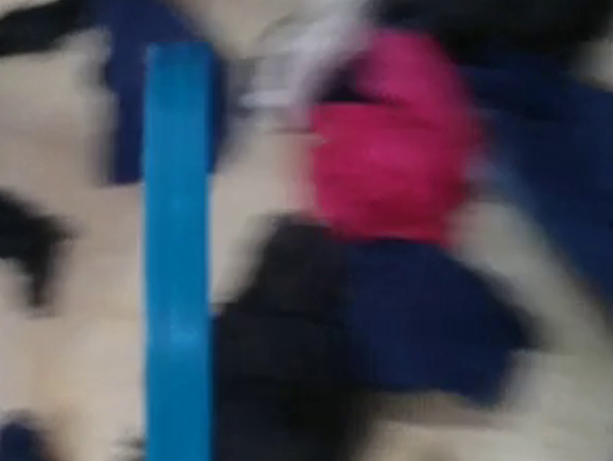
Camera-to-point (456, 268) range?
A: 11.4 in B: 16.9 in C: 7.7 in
A

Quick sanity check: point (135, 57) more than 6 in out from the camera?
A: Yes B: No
A

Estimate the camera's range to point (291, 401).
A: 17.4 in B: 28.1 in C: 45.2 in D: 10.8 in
D

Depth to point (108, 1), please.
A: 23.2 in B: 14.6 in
B

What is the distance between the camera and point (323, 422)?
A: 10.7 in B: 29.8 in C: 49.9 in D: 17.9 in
A

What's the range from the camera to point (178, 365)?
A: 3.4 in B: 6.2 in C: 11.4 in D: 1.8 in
B

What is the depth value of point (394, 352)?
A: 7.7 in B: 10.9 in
B

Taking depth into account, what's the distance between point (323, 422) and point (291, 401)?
0.4 in

